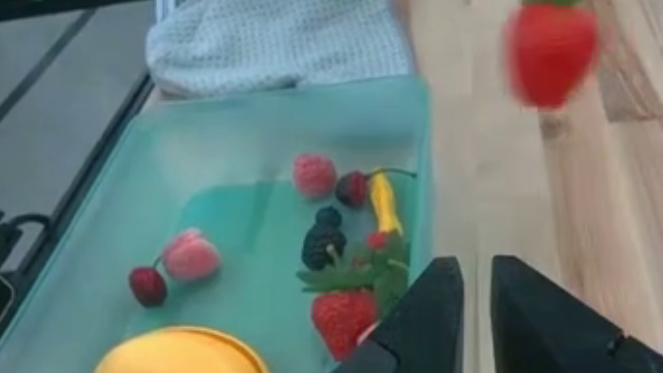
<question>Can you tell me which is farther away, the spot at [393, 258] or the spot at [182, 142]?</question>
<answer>The spot at [182, 142]</answer>
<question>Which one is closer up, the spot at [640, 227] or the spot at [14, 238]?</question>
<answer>The spot at [640, 227]</answer>
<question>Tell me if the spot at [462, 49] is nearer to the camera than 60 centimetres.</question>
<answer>Yep</answer>
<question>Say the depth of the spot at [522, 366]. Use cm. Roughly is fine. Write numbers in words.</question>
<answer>Nine centimetres</answer>
